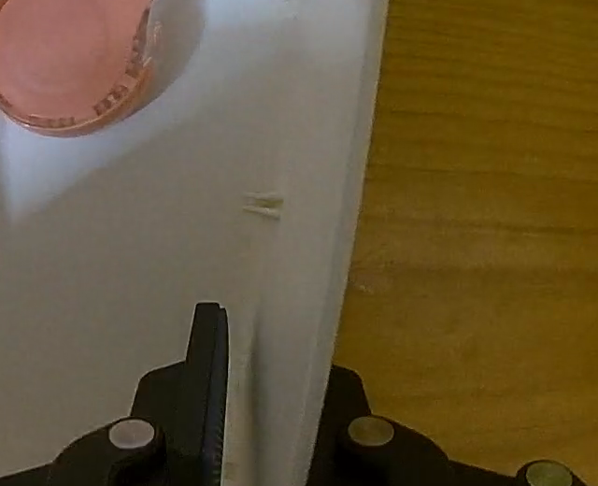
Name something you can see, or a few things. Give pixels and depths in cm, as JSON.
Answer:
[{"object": "pink tape dispenser", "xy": [81, 17], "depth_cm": 12.6}, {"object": "wooden table", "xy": [567, 213], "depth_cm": 14.6}]

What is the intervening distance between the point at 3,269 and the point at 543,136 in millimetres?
143

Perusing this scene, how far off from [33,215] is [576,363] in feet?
0.494

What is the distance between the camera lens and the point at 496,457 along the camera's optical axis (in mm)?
150

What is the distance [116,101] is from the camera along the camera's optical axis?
12.8cm

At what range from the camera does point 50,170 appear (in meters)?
0.128

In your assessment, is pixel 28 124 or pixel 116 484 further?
pixel 28 124

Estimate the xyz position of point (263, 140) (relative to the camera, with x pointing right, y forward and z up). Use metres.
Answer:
(-0.008, 0.135, 0.024)

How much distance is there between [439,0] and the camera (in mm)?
142

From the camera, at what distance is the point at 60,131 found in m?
0.126

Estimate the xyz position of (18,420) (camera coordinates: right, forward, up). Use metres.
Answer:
(-0.069, 0.129, -0.047)

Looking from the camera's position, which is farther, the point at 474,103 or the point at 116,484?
the point at 474,103

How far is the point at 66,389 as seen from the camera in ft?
0.427

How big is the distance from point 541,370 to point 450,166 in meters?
0.063

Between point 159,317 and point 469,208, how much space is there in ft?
0.267

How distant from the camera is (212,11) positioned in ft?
0.446

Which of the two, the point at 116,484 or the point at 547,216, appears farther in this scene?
the point at 547,216

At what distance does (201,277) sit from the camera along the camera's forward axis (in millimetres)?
132
